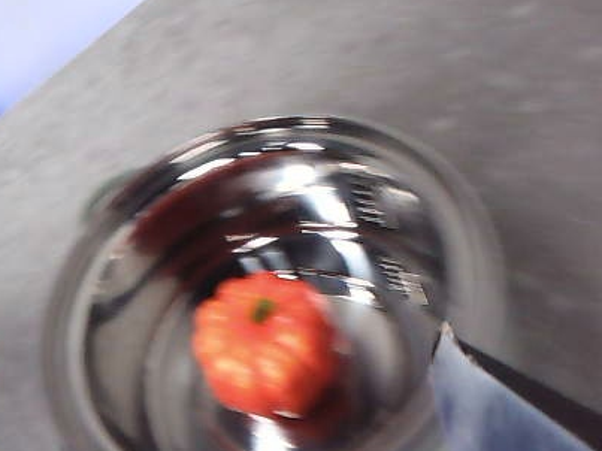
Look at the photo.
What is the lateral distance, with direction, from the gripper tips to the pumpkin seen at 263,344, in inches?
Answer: 1.2 in to the right
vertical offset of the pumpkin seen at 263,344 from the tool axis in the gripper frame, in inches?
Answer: 4.5 in down
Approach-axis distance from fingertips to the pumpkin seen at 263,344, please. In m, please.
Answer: 0.187 m
